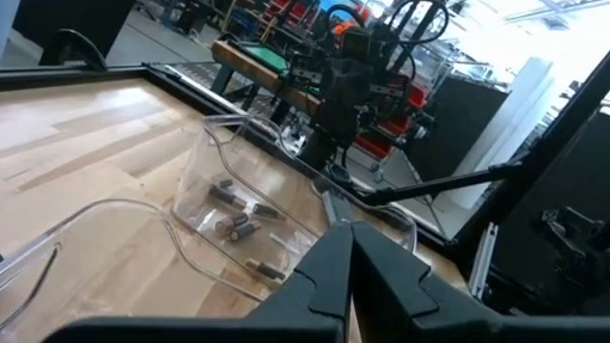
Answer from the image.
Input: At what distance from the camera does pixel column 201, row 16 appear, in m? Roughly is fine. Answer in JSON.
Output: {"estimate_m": 5.3}
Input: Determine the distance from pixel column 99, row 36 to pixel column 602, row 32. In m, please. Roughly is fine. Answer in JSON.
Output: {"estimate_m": 5.0}
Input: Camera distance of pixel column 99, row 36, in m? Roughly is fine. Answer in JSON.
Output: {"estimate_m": 3.1}
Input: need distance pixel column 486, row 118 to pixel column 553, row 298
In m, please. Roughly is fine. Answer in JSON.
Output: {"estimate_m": 4.0}
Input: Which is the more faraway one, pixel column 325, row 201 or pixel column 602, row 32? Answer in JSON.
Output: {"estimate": "pixel column 602, row 32"}
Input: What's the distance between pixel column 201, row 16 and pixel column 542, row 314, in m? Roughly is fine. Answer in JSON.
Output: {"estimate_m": 5.4}
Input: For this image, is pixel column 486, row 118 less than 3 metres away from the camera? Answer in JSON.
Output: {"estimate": false}
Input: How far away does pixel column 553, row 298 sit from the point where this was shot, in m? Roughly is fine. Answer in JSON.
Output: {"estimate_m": 0.8}
